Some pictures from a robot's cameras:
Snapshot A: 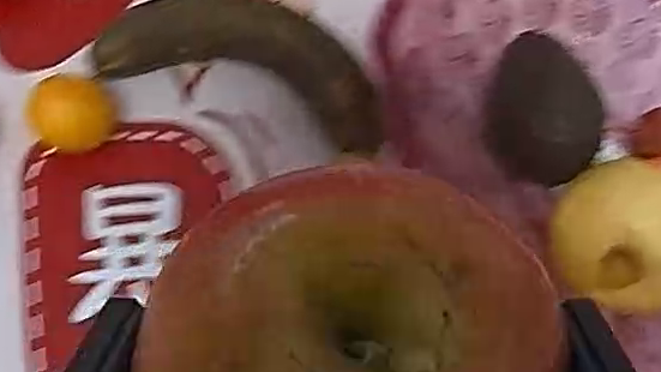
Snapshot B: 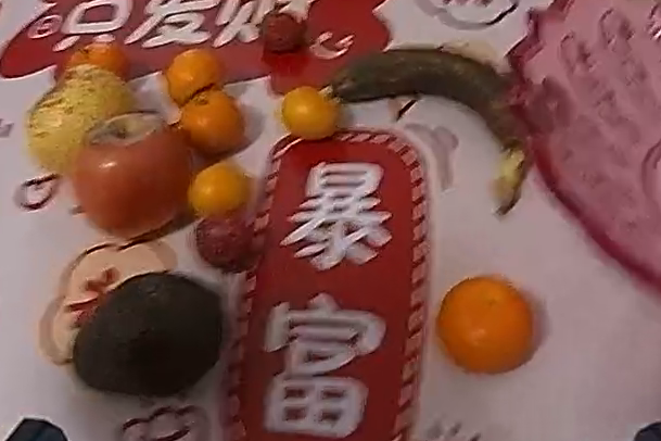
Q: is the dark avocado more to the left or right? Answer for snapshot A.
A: right
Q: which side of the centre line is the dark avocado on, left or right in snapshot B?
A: left
